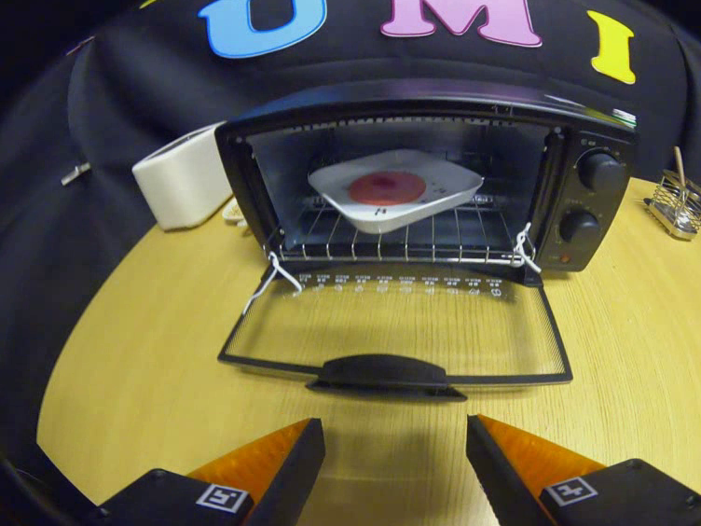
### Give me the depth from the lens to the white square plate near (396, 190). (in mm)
283 mm

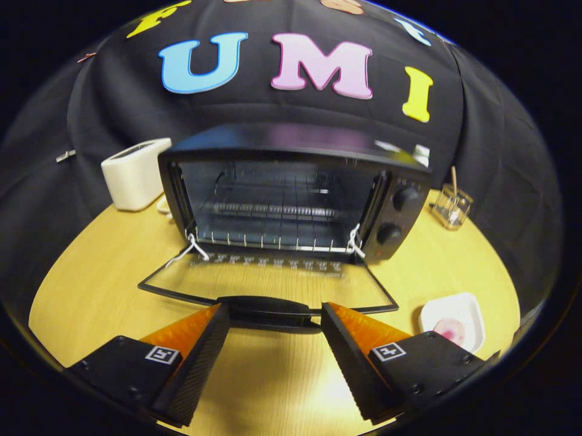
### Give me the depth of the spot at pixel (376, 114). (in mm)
591 mm

